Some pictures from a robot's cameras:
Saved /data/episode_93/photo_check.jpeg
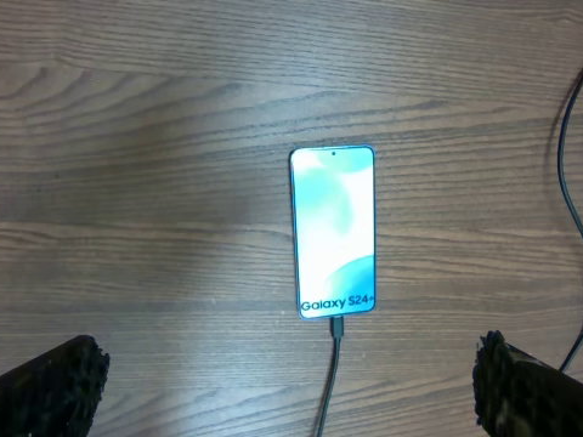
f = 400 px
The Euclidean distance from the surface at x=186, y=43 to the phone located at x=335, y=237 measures 204 mm.
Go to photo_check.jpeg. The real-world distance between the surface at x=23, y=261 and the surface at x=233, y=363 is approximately 202 mm.
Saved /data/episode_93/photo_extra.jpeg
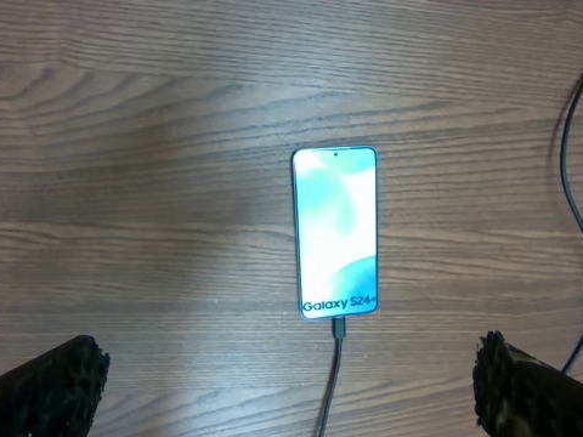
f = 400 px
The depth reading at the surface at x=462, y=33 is 347 mm.
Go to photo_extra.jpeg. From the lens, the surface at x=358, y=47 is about 335 mm away.
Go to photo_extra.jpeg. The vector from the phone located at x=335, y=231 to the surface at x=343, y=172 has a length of 53 mm.
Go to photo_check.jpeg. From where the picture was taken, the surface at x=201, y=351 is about 368 mm away.
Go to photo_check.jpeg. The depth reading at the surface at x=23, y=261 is 325 mm.
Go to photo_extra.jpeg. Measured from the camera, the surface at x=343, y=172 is 346 mm away.
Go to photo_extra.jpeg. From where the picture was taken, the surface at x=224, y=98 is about 326 mm away.
